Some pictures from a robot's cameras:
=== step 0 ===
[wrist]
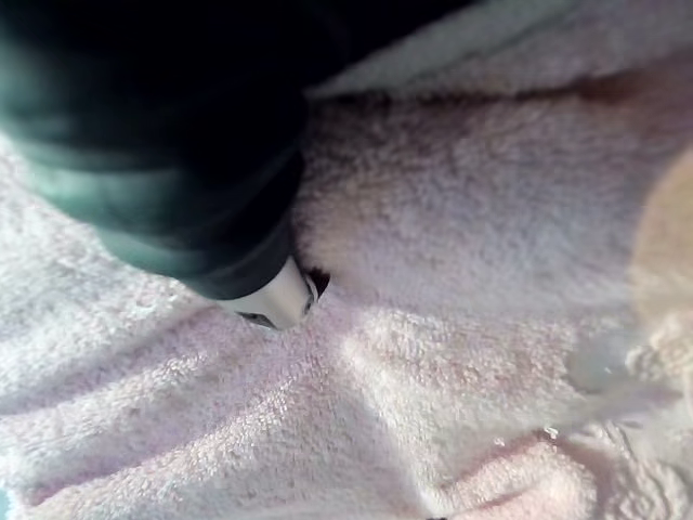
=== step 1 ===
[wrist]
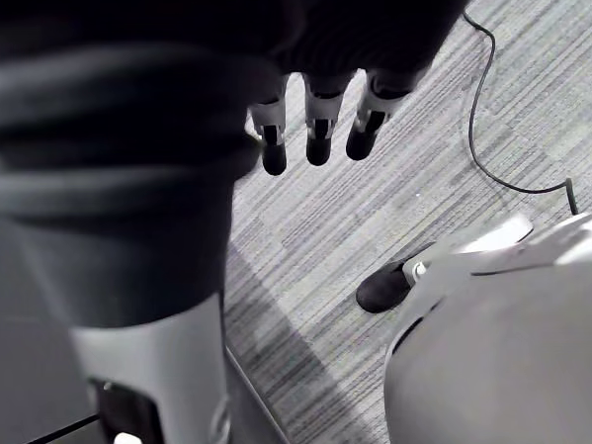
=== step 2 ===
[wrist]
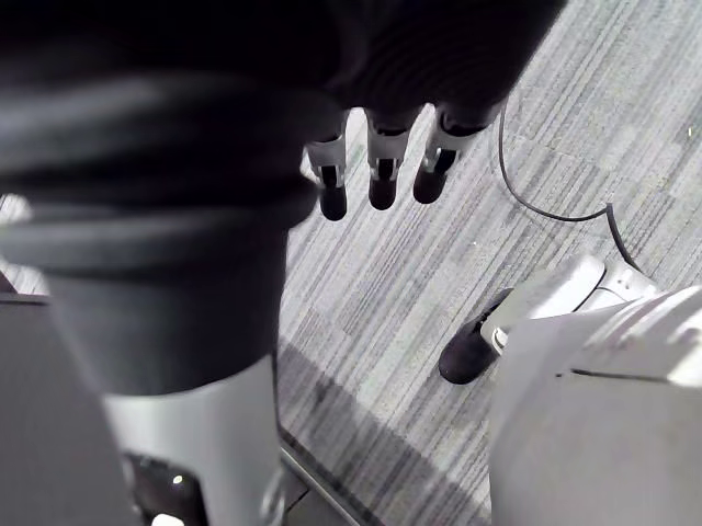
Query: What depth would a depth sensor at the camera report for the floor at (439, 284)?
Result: 25.6 inches
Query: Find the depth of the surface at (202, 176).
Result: 2.0 inches
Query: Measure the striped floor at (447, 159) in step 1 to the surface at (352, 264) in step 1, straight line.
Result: 11.7 inches
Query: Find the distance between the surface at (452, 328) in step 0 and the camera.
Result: 4.2 inches
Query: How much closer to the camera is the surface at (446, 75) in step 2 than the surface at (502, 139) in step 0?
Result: 1.0 inches
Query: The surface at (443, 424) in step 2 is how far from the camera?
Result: 24.1 inches
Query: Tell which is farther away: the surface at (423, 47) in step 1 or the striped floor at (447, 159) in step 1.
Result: the striped floor at (447, 159) in step 1
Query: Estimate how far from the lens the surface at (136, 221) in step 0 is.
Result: 2.6 inches
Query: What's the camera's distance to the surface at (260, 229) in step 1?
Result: 28.4 inches
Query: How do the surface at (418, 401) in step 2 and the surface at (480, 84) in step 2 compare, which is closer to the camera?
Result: the surface at (480, 84) in step 2
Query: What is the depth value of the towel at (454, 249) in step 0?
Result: 4.0 inches
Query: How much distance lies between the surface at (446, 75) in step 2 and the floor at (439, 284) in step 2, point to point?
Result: 24.0 inches
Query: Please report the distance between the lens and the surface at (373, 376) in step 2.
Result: 26.2 inches
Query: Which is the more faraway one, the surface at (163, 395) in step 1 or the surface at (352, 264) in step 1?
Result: the surface at (352, 264) in step 1
